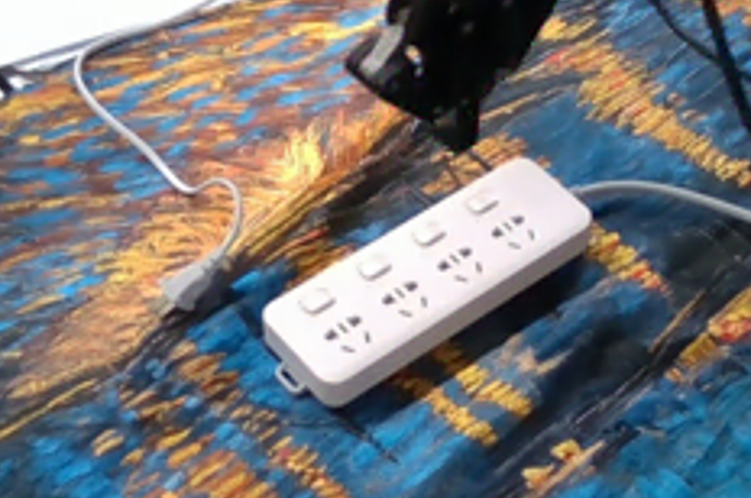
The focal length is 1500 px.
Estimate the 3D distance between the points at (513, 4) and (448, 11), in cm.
3.5
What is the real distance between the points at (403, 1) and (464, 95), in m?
0.08
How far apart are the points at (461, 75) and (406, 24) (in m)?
0.05
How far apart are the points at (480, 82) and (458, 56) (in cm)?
4.0
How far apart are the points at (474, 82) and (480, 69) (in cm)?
0.8
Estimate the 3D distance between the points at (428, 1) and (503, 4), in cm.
4.3
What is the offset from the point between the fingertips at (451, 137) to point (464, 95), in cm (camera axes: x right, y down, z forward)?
0.7, -1.5, -4.3
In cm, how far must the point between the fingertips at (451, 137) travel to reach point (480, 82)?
4.8
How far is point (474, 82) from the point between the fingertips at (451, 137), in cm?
4.8
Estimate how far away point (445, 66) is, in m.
0.70
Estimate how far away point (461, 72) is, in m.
0.70
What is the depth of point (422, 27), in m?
0.67
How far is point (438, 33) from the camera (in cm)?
67.9
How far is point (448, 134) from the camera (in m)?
0.75
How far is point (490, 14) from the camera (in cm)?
69.3
